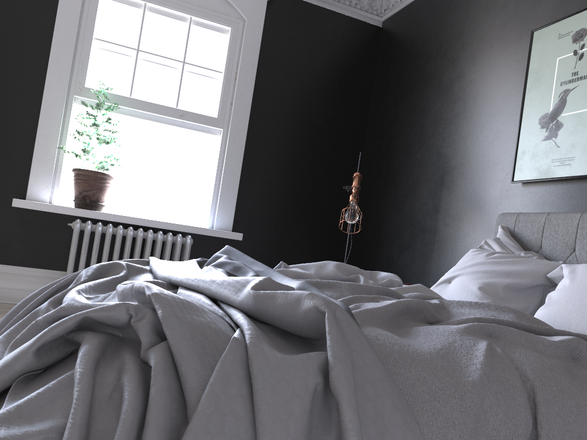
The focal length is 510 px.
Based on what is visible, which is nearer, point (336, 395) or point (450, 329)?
point (336, 395)

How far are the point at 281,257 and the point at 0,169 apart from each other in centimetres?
273

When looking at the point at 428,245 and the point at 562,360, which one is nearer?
the point at 562,360

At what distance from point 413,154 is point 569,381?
142 inches

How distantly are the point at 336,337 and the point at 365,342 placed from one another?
121 mm

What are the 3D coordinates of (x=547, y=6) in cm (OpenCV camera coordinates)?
(176, -155, 351)

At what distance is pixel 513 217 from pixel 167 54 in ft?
11.2

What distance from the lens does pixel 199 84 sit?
494 centimetres

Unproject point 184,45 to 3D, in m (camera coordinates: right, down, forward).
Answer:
(-1.05, -1.77, 4.88)

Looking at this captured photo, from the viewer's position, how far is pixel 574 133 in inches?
122

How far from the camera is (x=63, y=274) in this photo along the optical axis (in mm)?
4617

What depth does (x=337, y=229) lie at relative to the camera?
221 inches

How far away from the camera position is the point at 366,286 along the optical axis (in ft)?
7.02

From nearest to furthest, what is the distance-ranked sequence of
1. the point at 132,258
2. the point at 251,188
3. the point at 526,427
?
the point at 526,427 < the point at 132,258 < the point at 251,188

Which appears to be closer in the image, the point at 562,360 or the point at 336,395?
the point at 336,395

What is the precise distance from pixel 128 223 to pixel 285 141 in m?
1.84

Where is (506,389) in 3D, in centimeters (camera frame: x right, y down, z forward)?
(52, 39, 125)

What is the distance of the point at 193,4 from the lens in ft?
16.1

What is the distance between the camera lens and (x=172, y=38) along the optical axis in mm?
4840

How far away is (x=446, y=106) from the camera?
4409 millimetres

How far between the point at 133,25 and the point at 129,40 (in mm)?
144

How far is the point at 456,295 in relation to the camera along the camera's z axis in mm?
2730

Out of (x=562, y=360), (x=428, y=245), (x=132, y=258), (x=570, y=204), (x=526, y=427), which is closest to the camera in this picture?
(x=526, y=427)
